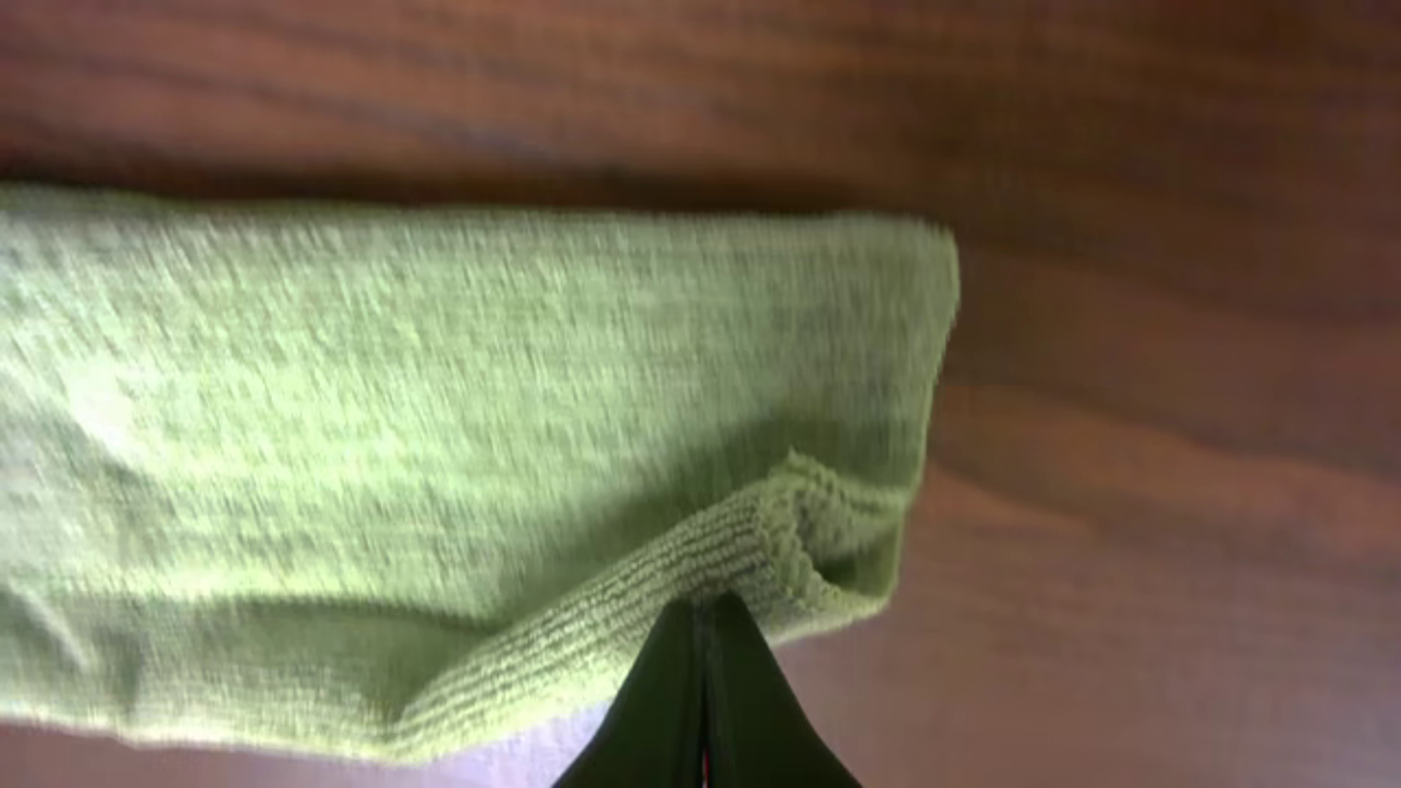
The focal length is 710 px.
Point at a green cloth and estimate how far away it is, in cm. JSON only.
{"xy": [406, 436], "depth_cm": 14.0}
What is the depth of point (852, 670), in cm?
14.7
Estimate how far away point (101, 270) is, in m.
0.14
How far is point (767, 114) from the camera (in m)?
0.13
